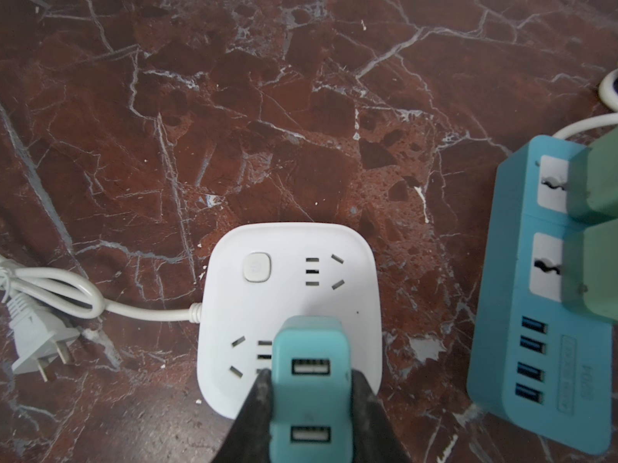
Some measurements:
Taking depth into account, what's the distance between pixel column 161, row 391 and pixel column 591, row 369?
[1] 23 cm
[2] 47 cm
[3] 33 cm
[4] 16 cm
1
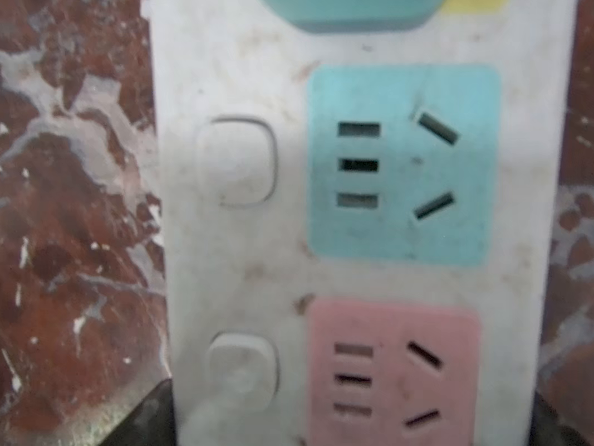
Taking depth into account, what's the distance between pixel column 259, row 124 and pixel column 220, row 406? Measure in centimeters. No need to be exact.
5 cm.
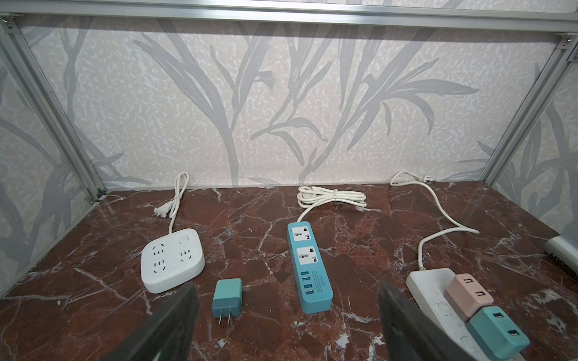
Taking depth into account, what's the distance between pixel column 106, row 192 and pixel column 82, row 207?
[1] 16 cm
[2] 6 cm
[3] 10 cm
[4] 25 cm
2
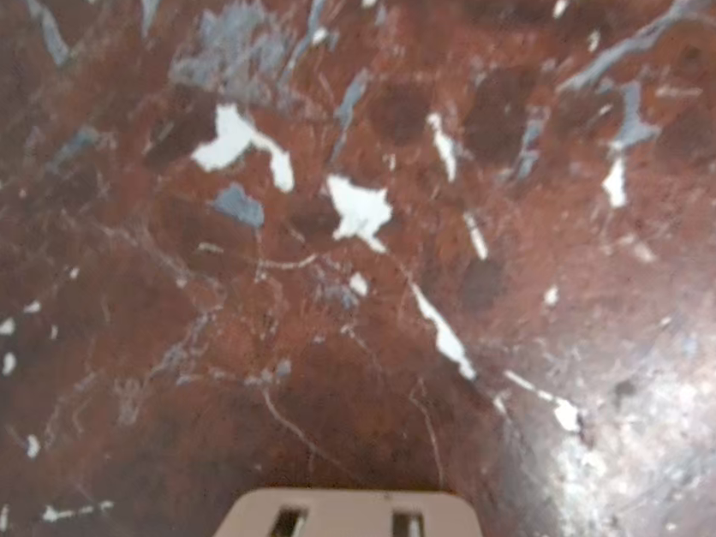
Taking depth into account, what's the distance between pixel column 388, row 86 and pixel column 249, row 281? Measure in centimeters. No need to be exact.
4 cm.
